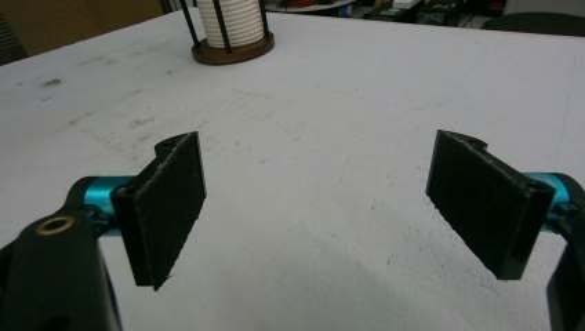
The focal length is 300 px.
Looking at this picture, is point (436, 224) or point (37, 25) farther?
point (37, 25)

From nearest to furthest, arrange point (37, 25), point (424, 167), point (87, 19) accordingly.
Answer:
point (424, 167), point (37, 25), point (87, 19)

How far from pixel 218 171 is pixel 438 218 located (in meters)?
0.134

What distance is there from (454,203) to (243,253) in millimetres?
100

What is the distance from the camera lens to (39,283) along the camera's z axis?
5.1cm

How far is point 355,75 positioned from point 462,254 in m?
0.200

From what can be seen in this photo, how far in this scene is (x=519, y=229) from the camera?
0.068 metres

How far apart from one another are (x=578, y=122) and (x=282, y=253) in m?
0.212

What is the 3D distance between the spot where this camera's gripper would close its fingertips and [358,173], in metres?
0.078

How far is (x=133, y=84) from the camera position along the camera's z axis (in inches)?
13.28

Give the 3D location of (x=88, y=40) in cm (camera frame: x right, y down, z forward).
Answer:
(-35.6, -21.8, 52.2)

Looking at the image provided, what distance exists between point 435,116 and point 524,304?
139 millimetres

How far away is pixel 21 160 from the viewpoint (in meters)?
0.241

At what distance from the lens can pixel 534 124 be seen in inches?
7.84

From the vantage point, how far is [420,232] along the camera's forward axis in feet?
0.481

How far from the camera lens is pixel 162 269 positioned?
7.8 cm

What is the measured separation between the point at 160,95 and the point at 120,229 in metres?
0.269

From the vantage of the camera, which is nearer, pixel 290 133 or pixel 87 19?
pixel 290 133

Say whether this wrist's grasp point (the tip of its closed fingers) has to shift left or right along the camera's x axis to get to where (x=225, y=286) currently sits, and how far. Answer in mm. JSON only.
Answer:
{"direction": "left", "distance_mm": 39}

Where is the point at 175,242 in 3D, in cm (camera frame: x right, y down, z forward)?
(-3.4, 2.2, 8.6)

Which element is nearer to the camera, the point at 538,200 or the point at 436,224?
the point at 538,200

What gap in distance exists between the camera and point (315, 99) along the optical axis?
0.260 meters

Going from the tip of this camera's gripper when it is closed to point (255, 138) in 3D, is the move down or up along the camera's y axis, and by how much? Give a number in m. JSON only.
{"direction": "up", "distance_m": 0.026}

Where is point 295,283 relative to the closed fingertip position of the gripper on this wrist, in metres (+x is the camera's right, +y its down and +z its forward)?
(-0.007, 0.046, 0.022)

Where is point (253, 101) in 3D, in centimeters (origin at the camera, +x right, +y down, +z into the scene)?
(-3.5, -5.8, 27.2)

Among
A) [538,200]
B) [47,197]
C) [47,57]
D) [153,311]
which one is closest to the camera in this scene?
[538,200]

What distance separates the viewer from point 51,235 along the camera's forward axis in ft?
0.203
